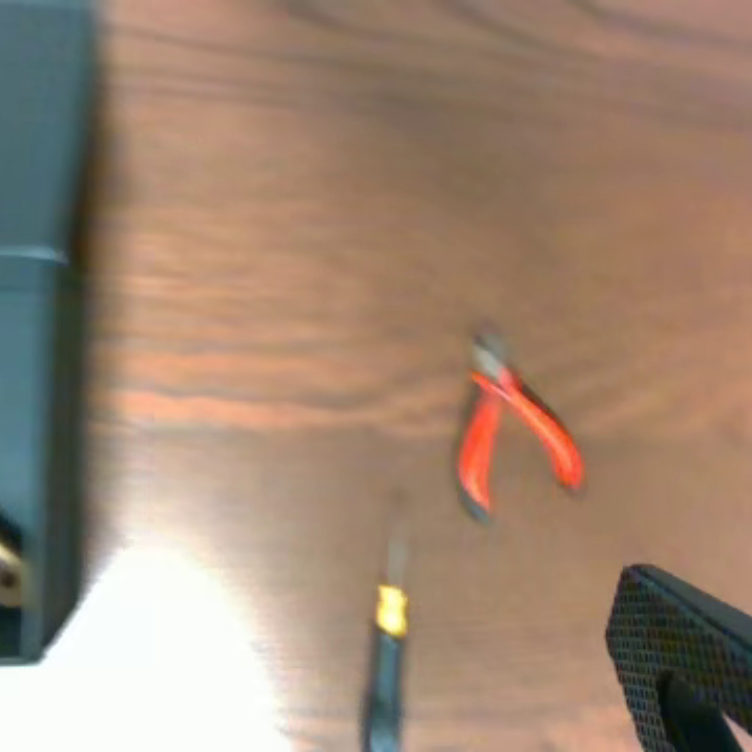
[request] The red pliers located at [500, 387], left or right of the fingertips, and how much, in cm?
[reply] 12.4 cm right, more or less.
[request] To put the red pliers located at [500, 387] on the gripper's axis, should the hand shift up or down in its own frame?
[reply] The gripper should go down.
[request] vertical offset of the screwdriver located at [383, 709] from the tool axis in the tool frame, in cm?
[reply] It's 25.2 cm down.
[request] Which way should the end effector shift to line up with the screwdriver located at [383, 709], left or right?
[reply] From what I can see, right.
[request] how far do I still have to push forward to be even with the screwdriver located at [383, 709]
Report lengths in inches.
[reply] 7.5 in from the fingertips.
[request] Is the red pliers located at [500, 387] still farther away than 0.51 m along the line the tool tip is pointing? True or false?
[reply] False.
